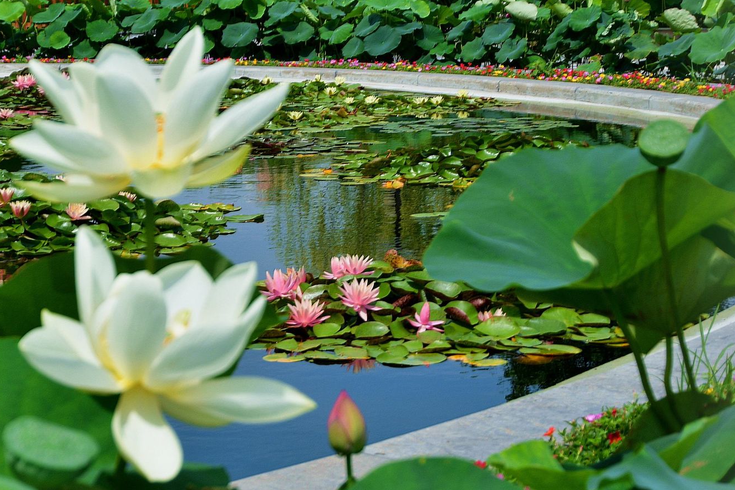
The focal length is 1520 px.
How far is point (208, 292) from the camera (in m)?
1.053
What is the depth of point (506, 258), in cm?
121.7
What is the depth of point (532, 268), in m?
1.202
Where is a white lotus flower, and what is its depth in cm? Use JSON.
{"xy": [159, 351], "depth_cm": 102.6}
